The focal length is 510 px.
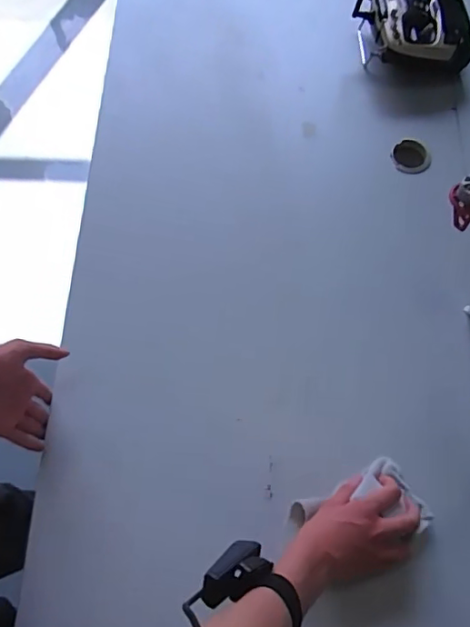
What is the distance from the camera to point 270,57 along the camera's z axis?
914 millimetres

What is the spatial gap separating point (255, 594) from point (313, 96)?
0.779 meters

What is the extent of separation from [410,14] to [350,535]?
815mm

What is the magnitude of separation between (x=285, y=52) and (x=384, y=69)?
0.565 feet

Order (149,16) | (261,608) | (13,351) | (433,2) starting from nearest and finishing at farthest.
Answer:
(261,608) → (13,351) → (433,2) → (149,16)

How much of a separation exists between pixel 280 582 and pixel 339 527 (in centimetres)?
10.7

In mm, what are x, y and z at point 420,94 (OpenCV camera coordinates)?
(332, -385, 899)

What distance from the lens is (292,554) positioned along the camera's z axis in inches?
20.43

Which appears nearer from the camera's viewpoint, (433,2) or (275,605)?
(275,605)

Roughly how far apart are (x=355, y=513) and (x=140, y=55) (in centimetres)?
85.0

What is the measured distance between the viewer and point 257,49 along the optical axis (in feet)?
3.023

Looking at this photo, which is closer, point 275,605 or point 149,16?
point 275,605

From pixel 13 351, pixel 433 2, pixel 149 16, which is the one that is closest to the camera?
pixel 13 351

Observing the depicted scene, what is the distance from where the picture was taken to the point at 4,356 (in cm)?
58.9

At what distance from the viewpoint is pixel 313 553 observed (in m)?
0.520

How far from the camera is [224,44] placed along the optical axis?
935mm

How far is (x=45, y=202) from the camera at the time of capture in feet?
6.458

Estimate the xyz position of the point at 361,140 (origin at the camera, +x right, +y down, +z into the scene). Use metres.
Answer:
(0.218, -0.290, 0.866)

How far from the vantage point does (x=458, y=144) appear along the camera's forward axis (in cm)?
80.8

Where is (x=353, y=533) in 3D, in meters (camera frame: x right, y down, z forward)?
(0.130, 0.241, 0.533)

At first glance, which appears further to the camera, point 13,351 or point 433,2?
point 433,2

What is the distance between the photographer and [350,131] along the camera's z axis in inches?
34.38

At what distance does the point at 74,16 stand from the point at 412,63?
195.7 centimetres
